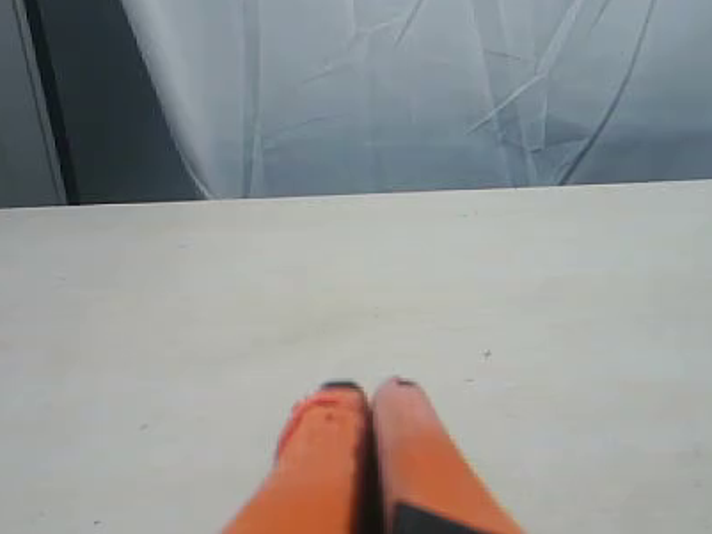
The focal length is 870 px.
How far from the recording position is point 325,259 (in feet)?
2.023

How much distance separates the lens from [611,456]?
42.8 cm

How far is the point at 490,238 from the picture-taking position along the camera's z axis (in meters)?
0.631

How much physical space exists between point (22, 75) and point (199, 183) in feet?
1.201

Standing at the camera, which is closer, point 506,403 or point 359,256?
point 506,403

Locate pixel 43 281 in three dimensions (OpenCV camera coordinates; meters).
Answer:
(-0.215, 0.009, 0.607)

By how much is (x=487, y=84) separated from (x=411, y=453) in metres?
0.698

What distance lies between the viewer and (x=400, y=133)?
784 millimetres

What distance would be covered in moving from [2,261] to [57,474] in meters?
0.252

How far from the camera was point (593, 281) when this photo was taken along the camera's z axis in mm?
572

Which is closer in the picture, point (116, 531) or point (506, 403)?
point (116, 531)

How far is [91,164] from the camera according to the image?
3.559 feet

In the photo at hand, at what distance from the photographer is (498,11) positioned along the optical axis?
729mm

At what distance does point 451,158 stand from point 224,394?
0.388m

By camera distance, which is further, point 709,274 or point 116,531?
point 709,274

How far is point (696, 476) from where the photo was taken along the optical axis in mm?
413

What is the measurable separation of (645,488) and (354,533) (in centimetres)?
35.3

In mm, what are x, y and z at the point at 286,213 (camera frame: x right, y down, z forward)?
(-55, -42, 687)

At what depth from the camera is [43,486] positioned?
429 mm

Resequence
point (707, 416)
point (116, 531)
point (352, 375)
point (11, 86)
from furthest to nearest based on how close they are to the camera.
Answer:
point (11, 86)
point (352, 375)
point (707, 416)
point (116, 531)

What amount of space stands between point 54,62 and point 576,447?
0.812m

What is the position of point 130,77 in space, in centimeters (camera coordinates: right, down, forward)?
(-26.2, -22.1, 100.7)

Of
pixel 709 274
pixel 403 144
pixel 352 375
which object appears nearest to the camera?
pixel 352 375
